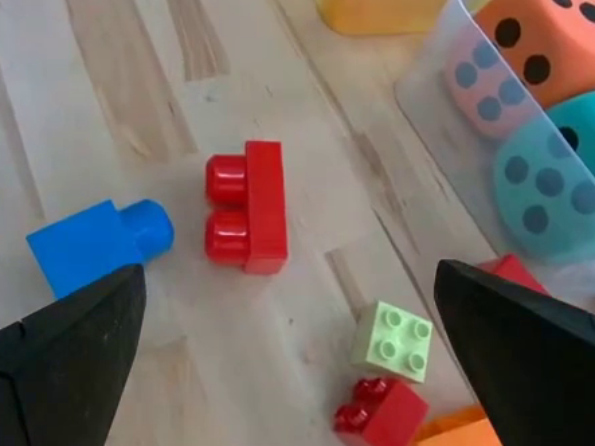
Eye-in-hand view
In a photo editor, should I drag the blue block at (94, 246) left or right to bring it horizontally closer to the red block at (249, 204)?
right

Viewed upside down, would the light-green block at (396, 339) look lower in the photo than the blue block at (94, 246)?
no

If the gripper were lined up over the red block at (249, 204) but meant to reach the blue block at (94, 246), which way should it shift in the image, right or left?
left

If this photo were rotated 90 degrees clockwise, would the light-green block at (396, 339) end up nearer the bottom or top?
bottom

